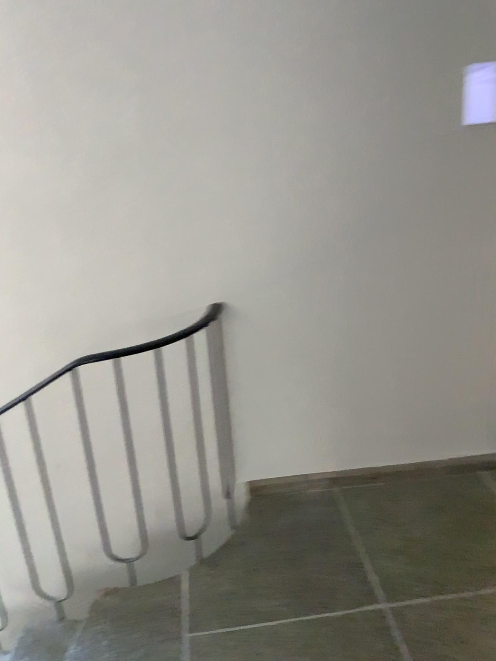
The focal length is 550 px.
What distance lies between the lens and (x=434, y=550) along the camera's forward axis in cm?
206

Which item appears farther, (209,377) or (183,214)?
(209,377)

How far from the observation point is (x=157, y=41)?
1863mm

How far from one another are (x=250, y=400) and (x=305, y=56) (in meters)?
1.34

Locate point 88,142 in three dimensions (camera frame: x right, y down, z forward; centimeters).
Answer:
(-56, -64, 194)

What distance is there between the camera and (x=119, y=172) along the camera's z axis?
199cm

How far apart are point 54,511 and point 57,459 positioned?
24 cm

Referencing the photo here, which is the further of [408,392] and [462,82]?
[408,392]

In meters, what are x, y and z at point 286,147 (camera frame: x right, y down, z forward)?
(0.15, -0.65, 2.01)

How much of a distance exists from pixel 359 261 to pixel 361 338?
0.33m

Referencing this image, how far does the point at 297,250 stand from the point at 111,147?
0.78 meters

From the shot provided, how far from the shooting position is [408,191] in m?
2.11

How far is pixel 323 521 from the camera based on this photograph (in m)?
2.25

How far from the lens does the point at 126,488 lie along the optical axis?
2.40 m

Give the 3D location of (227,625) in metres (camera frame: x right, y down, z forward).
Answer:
(-0.06, 0.99, 1.80)

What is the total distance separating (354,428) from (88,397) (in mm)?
1155

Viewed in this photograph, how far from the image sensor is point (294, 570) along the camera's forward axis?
2014 mm

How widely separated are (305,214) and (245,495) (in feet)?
4.16

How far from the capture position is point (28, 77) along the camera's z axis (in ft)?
6.11

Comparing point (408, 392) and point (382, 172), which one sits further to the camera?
point (408, 392)

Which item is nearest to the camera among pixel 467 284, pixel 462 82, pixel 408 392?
pixel 462 82

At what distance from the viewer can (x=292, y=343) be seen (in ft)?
7.42

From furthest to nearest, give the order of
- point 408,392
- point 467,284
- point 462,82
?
1. point 408,392
2. point 467,284
3. point 462,82
